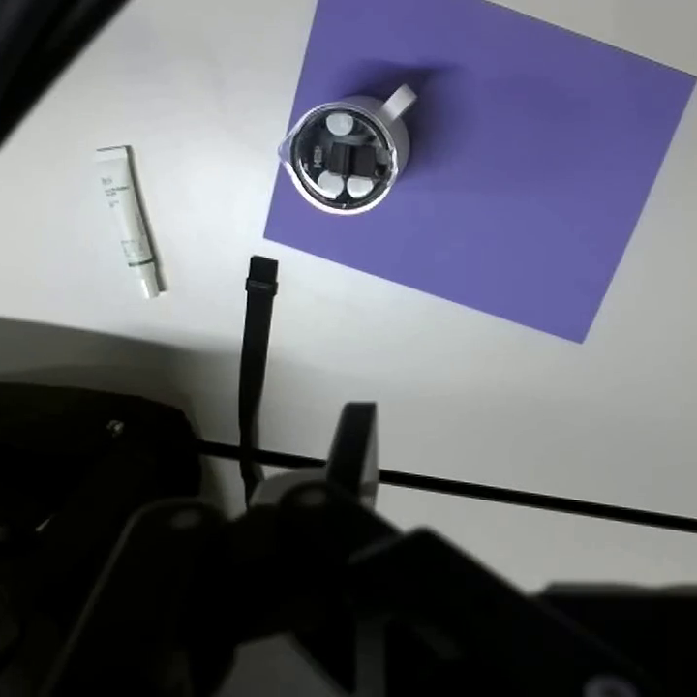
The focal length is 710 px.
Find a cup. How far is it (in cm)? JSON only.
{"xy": [396, 160], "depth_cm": 54.6}
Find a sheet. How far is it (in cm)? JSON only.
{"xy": [530, 183], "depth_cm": 64.4}
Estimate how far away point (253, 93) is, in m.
0.629
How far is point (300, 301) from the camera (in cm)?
70.4
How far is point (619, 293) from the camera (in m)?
0.679
